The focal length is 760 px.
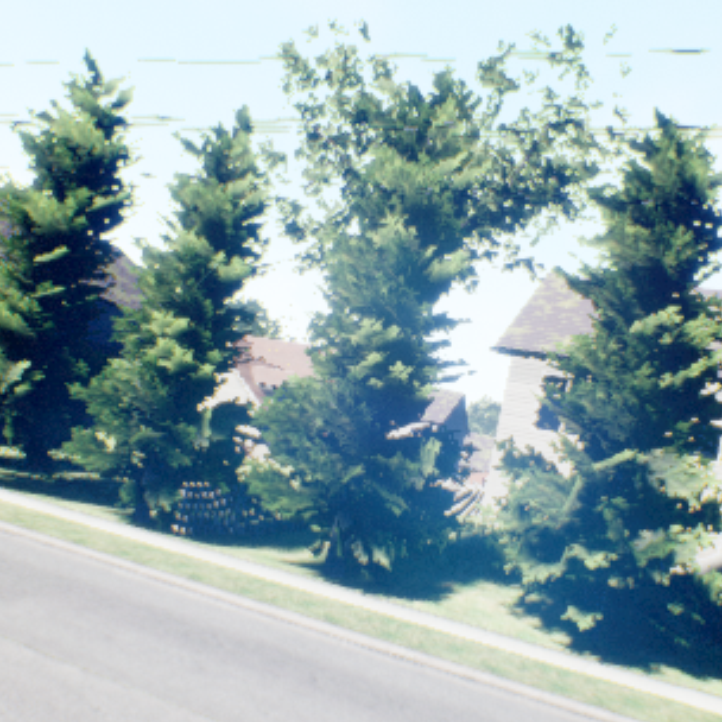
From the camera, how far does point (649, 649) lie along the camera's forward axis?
14.3 m

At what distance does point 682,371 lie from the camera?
1335 cm

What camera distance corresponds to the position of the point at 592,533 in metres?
14.0

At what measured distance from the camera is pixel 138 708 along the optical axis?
703cm

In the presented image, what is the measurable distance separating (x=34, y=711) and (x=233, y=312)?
13982 millimetres

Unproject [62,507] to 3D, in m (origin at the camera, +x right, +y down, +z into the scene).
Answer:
(-6.94, 3.43, 18.51)

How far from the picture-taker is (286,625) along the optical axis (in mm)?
11464

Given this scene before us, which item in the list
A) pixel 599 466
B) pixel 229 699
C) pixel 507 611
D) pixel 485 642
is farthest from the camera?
pixel 507 611

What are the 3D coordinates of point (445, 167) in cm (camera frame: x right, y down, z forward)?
(198, -444, 1729)

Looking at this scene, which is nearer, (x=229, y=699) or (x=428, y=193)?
(x=229, y=699)

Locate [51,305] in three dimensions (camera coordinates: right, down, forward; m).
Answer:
(-8.69, -1.59, 22.29)

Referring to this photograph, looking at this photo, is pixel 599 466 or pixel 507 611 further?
pixel 507 611

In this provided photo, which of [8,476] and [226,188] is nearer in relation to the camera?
[226,188]

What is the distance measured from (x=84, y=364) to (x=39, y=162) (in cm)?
574

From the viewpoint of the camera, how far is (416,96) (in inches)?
706

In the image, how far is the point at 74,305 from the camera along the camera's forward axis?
21449 millimetres

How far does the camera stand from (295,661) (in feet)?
31.5

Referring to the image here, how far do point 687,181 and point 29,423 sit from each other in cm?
1736

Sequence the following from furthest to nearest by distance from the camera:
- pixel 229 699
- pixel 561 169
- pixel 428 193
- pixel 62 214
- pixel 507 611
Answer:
pixel 561 169 > pixel 62 214 > pixel 428 193 > pixel 507 611 > pixel 229 699

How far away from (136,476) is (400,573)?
670 centimetres

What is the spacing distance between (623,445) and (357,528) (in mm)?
6130

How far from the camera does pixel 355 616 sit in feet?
41.2

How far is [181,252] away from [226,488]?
5786 mm
